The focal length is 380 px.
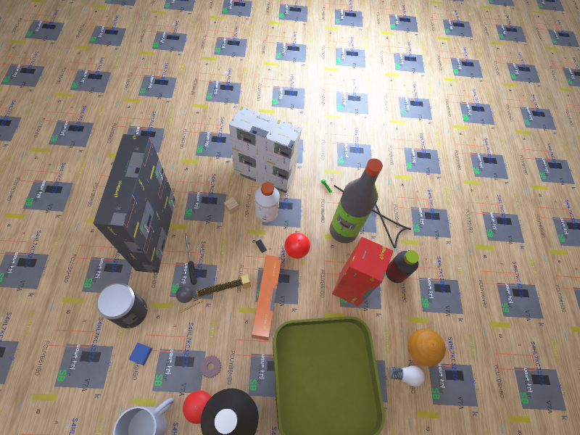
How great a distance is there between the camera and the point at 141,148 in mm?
754

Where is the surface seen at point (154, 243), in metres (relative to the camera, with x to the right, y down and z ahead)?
(-0.305, 0.060, 0.867)

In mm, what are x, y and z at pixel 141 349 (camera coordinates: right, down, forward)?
(-318, 284, 823)

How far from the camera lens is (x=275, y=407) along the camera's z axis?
0.808m

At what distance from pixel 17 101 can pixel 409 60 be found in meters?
1.228

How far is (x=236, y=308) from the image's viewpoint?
2.934 ft

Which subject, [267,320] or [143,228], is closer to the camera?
[143,228]

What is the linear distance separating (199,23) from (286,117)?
495 mm

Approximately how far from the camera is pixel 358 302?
89.3 centimetres

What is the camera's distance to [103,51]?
4.016 ft

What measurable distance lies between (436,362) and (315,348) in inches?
10.17

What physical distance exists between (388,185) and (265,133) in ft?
1.324

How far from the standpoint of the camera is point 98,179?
101.8cm

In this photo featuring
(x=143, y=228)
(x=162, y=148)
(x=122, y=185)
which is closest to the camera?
(x=122, y=185)

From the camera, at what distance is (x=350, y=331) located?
0.887 metres

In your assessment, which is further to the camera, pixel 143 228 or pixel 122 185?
pixel 143 228

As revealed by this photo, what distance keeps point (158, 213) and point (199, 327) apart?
0.899ft

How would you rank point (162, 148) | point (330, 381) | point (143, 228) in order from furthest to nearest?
point (162, 148), point (330, 381), point (143, 228)

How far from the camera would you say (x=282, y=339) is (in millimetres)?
868

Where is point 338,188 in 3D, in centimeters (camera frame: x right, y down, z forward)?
(13.2, -7.9, 105.5)

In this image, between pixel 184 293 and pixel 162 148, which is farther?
pixel 162 148

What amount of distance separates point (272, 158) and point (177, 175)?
291 millimetres

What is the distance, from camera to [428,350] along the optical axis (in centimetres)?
81.4
